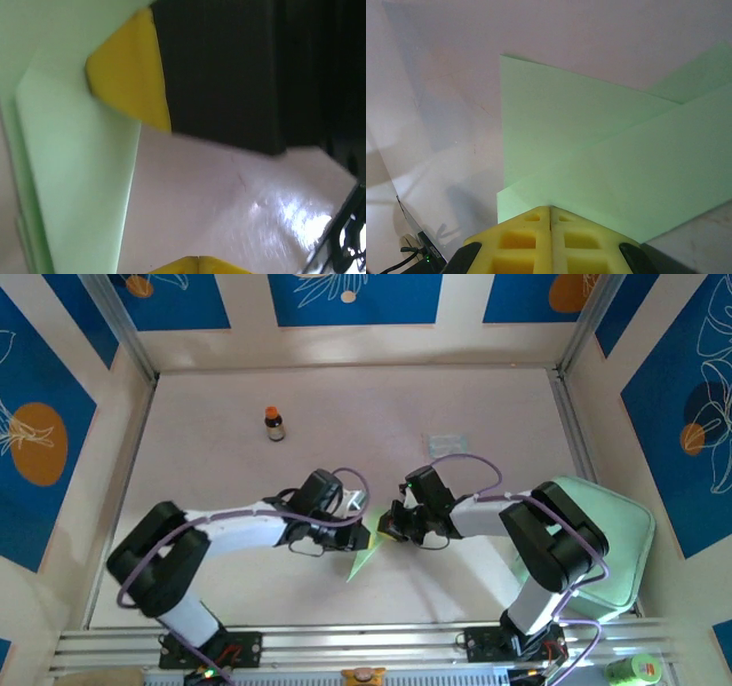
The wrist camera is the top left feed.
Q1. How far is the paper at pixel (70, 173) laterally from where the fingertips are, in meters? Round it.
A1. Left: 0.05 m.

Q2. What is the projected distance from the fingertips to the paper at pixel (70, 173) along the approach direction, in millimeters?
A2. About 29 mm.

